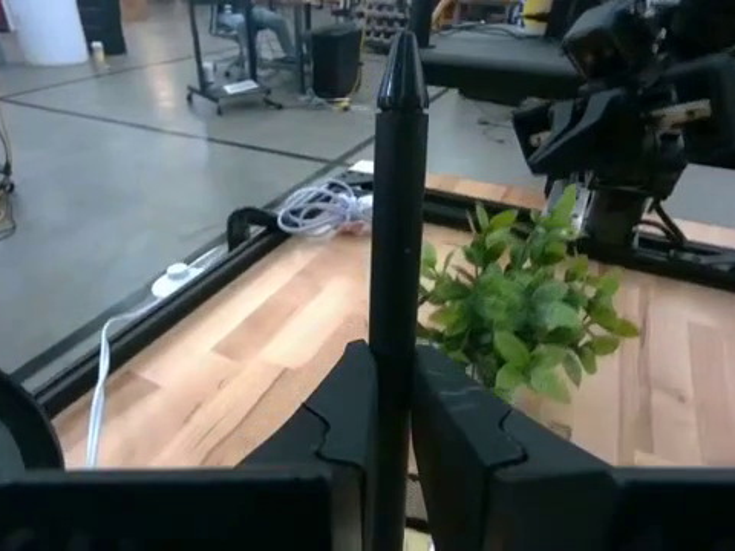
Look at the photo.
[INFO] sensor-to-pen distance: 9.4 cm
